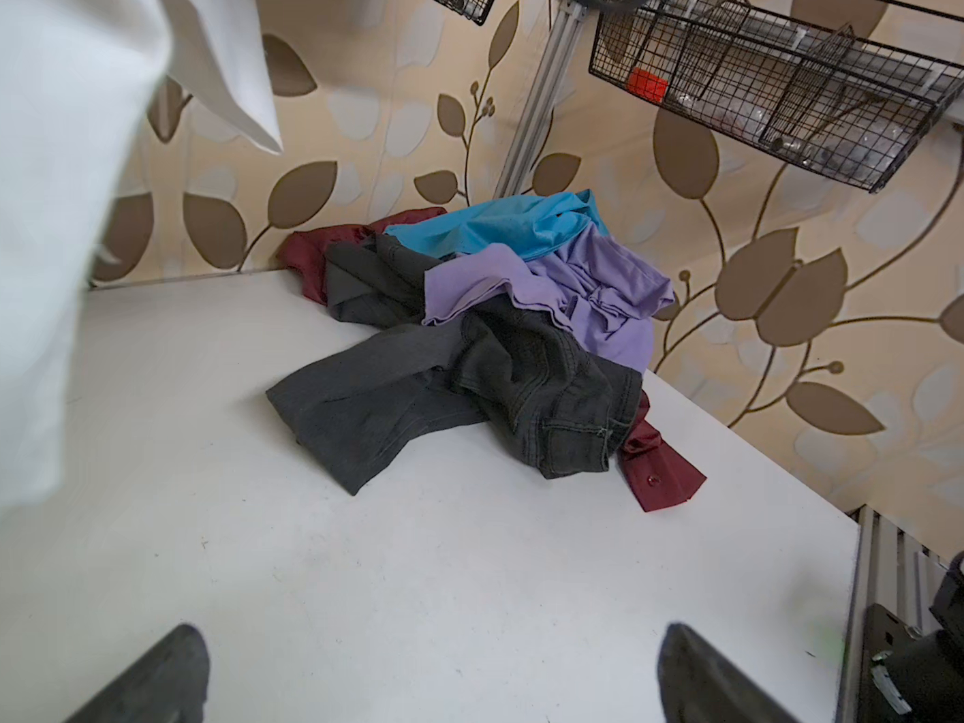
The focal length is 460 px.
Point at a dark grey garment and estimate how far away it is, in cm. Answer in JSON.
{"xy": [370, 398], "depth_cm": 45.0}
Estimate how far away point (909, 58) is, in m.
0.485
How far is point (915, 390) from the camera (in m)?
0.571
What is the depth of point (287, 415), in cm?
40.4
